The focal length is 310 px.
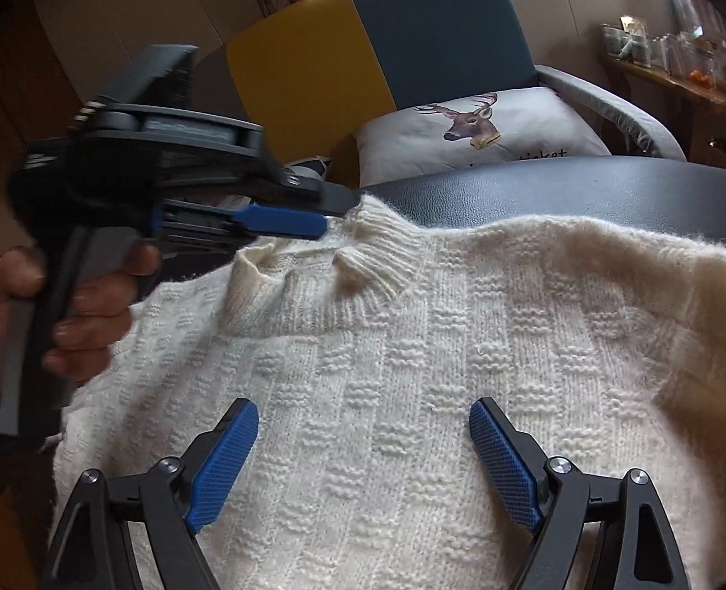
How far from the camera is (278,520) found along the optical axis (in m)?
0.095

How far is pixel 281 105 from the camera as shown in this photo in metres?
0.670

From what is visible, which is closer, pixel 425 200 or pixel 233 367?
pixel 233 367

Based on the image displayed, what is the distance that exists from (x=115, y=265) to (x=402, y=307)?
13.8 centimetres

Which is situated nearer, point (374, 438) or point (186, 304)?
point (374, 438)

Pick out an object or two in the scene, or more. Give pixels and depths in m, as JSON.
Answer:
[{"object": "cream knitted sweater", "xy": [413, 365], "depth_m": 0.128}]

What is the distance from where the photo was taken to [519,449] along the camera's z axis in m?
0.075

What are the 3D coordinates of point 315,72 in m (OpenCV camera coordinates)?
(-0.116, -0.549, 0.611)

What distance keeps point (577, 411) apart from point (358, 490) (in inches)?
3.42

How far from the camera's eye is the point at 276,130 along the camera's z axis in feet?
2.342

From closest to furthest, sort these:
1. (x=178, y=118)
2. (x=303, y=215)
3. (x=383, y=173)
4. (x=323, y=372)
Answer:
1. (x=178, y=118)
2. (x=323, y=372)
3. (x=303, y=215)
4. (x=383, y=173)

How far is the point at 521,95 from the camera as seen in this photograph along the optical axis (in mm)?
479

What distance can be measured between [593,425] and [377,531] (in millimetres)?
86

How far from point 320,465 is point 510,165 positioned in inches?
10.57

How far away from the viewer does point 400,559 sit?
0.074 meters

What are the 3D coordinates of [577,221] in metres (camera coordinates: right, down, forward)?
(0.113, -0.041, 0.132)

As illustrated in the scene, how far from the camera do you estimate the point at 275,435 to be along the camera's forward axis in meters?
0.125

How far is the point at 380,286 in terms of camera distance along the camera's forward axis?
167 millimetres
